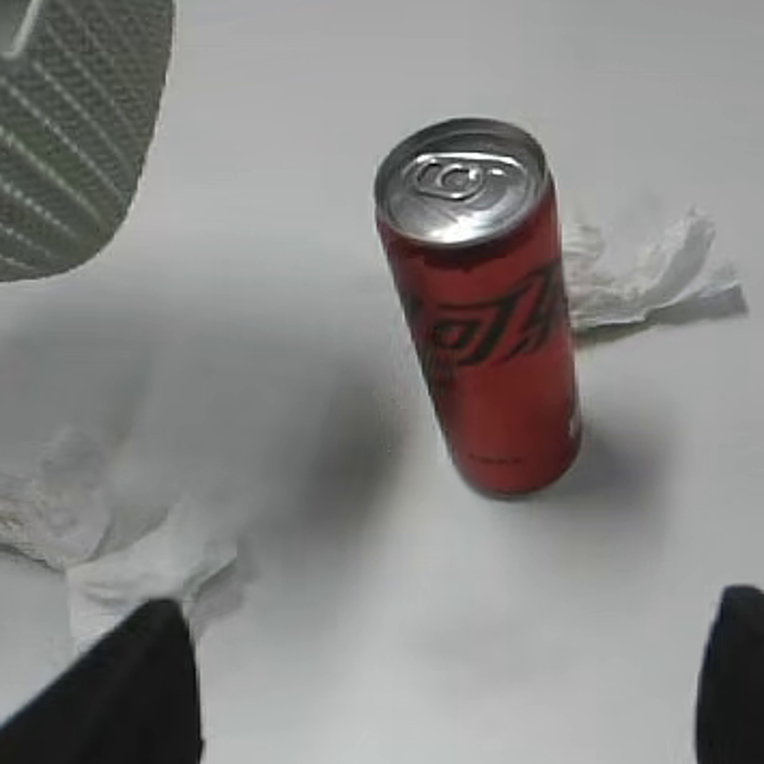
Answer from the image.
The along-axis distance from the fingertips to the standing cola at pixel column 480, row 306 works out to 21.1 centimetres.
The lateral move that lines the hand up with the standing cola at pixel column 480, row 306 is 1.3 centimetres right.
